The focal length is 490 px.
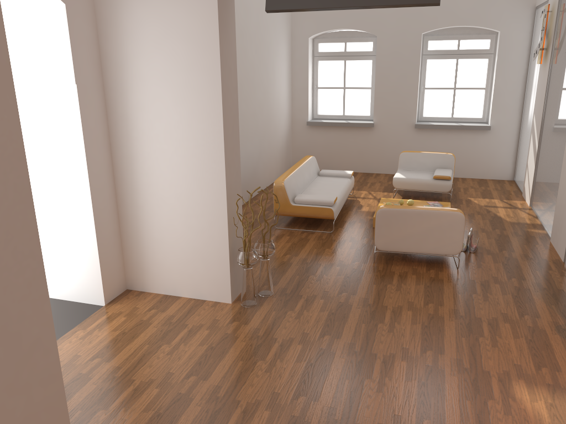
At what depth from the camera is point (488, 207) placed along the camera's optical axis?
7.43 metres

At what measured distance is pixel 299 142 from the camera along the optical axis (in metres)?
10.1

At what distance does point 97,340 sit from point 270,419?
67.5 inches

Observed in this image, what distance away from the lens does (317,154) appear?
1006 cm

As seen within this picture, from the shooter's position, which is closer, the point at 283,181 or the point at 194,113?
the point at 194,113

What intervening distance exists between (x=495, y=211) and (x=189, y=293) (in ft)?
16.0

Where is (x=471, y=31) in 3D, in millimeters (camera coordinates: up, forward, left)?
(3293, 8916, -3423)

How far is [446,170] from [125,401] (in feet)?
20.8

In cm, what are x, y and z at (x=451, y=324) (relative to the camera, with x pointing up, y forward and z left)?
(-96, 415, -142)

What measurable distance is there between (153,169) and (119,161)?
0.35 meters

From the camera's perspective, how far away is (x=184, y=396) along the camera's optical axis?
3291 millimetres

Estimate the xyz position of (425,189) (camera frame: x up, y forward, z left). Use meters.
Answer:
(0.35, 7.76, -2.26)

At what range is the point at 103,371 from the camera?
3.57m

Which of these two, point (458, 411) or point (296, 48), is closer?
point (458, 411)

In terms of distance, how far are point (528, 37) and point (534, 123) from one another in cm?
186

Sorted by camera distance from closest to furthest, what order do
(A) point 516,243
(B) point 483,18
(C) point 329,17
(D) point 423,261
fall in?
1. (D) point 423,261
2. (A) point 516,243
3. (B) point 483,18
4. (C) point 329,17

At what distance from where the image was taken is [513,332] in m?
4.02

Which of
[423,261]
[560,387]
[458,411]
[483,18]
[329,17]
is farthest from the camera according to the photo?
[329,17]

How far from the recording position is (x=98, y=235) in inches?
172

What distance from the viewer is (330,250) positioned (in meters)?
5.82

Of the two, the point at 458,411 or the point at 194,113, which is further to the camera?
the point at 194,113

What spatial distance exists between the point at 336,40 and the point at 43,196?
6932 mm

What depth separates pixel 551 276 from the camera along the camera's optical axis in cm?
504
